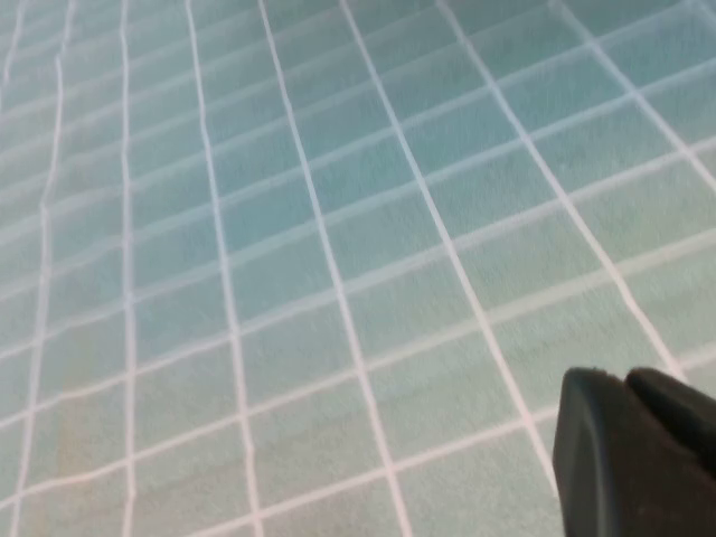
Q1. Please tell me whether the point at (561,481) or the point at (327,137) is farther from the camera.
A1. the point at (327,137)

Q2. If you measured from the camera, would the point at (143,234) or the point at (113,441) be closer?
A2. the point at (113,441)

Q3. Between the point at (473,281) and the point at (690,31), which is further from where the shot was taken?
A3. the point at (690,31)

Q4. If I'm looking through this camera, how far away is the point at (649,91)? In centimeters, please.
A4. roughly 27.6 centimeters

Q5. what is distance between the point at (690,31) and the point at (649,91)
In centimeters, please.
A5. roughly 3.8 centimeters

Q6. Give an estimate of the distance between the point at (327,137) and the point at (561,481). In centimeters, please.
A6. roughly 24.2 centimeters

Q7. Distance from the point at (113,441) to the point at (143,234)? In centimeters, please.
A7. roughly 10.8 centimeters

